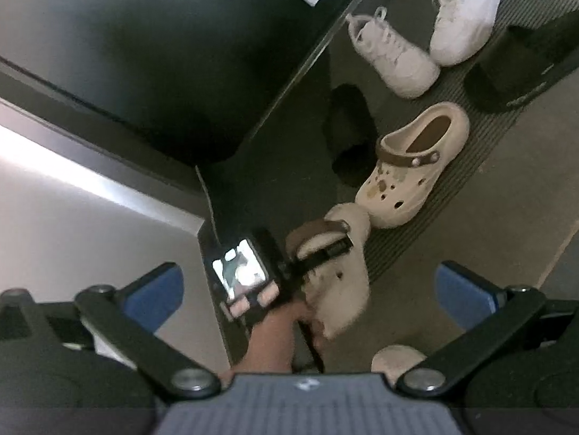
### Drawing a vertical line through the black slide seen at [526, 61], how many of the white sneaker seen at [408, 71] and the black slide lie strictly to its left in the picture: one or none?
one

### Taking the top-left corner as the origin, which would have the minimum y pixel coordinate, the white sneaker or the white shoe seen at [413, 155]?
the white sneaker

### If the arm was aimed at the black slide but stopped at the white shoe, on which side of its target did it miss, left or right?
left

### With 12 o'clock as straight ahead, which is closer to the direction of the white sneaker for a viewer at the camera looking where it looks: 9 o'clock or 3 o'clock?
3 o'clock

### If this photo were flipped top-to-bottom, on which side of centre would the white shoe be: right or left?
right

